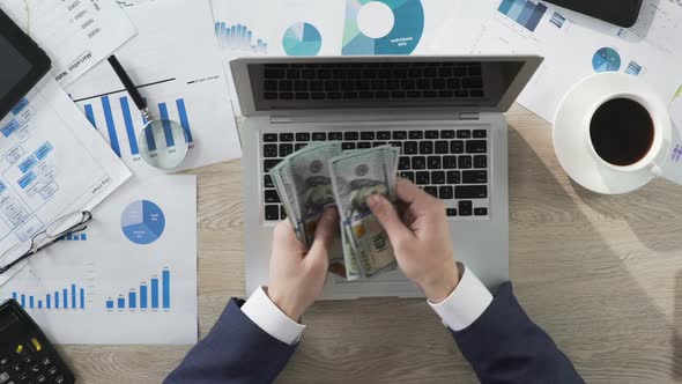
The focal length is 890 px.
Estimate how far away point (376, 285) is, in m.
1.103
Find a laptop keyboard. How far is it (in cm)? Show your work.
Position in the image: (416, 164)
Edges: (261, 153), (488, 169)
Span in the image = sqrt((488 - 261)**2 + (169 - 153)**2) = 228 px
True span ~ 27.9 cm
Depth = focal length * true span / span in the image = 890 * 27.9 / 228 = 108.9 cm
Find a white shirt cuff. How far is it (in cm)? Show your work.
Position in the image: (464, 302)
Edges: (447, 326), (479, 280)
Span in the image = sqrt((479 - 447)**2 + (326 - 280)**2) = 56 px
True span ~ 6.5 cm
Depth = focal length * true span / span in the image = 890 * 6.5 / 56 = 103.3 cm
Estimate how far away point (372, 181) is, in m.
1.006
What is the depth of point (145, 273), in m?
1.125
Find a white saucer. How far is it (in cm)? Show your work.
Position in the image: (579, 134)
Edges: (591, 76), (598, 192)
Span in the image = sqrt((598 - 591)**2 + (192 - 76)**2) = 116 px
True span ~ 14.1 cm
Depth = focal length * true span / span in the image = 890 * 14.1 / 116 = 108.2 cm
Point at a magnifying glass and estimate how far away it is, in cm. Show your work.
Position in the image: (155, 131)
Edges: (111, 56), (177, 165)
Span in the image = sqrt((177 - 111)**2 + (165 - 56)**2) = 127 px
True span ~ 16.1 cm
Depth = focal length * true span / span in the image = 890 * 16.1 / 127 = 112.8 cm
